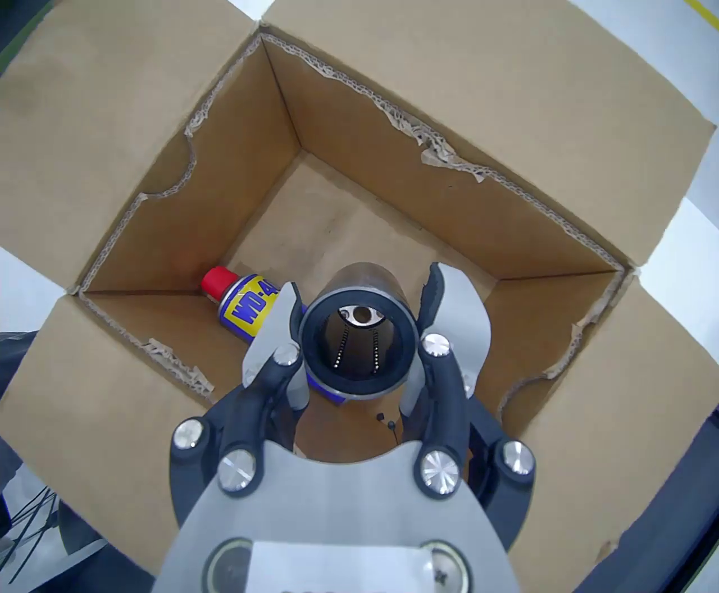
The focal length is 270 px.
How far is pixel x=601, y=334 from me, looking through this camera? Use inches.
6.4 inches
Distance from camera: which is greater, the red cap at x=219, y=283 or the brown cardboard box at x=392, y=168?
the red cap
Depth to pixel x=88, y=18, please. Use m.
0.151 metres
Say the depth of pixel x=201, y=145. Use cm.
19.4 centimetres
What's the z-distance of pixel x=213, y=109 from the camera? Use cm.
18.2 centimetres
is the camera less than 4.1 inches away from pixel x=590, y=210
no
